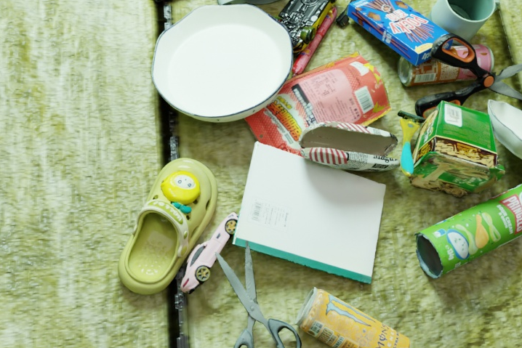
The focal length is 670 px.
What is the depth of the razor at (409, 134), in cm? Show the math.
Edge pixels: (415, 114), (403, 173)
True span across the view: about 8.7 cm
Span in the image = sqrt((415 - 403)^2 + (173 - 114)^2) = 60 px
Depth = focal length * true span / span in the image = 670 * 8.7 / 60 = 97.1 cm
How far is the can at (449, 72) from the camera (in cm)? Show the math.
Edge pixels: (398, 75), (493, 57)
True span across the view: about 15.6 cm
Span in the image = sqrt((493 - 398)^2 + (75 - 57)^2) = 97 px
Depth = focal length * true span / span in the image = 670 * 15.6 / 97 = 107.8 cm
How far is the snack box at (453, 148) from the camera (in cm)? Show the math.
Edge pixels: (401, 166), (503, 167)
True span across the view: about 15.1 cm
Span in the image = sqrt((503 - 401)^2 + (167 - 166)^2) = 102 px
Depth = focal length * true span / span in the image = 670 * 15.1 / 102 = 99.2 cm
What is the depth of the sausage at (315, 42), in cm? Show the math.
Edge pixels: (335, 5), (293, 75)
True span across the view: about 13.0 cm
Span in the image = sqrt((335 - 293)^2 + (75 - 5)^2) = 82 px
Depth = focal length * true span / span in the image = 670 * 13.0 / 82 = 106.2 cm
